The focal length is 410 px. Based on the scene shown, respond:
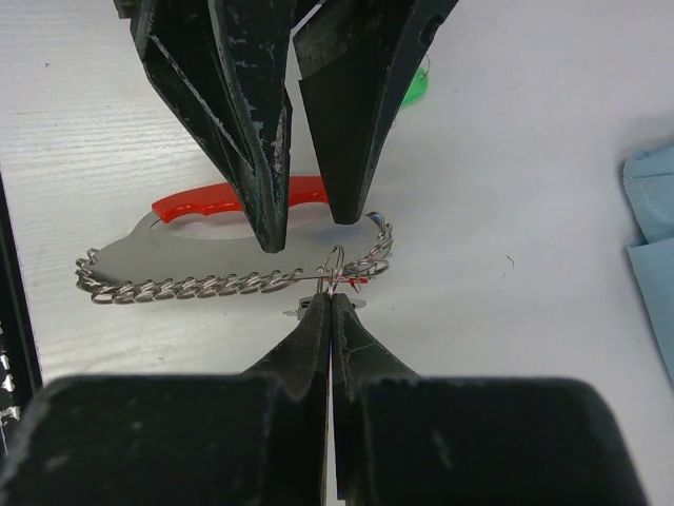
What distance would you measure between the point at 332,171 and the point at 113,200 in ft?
0.481

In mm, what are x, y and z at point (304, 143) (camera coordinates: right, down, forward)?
(-20, -69, 257)

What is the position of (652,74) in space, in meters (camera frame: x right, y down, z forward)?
(0.241, -0.138, 0.312)

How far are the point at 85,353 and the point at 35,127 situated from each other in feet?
0.427

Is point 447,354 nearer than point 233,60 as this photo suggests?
No

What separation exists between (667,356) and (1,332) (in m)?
0.446

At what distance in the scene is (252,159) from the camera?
4.96 inches

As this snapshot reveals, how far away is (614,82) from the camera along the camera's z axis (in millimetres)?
305

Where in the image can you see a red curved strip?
(226, 196)

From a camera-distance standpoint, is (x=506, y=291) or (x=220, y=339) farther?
(x=506, y=291)

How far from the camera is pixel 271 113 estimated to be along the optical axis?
10.8 centimetres

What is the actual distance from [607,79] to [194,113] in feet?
1.017

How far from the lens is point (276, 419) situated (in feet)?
0.114

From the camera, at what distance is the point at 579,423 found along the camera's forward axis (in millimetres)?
33

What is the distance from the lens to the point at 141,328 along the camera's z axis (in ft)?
0.789

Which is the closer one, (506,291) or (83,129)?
(83,129)

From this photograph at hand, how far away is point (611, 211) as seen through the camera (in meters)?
0.308

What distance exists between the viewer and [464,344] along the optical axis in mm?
285
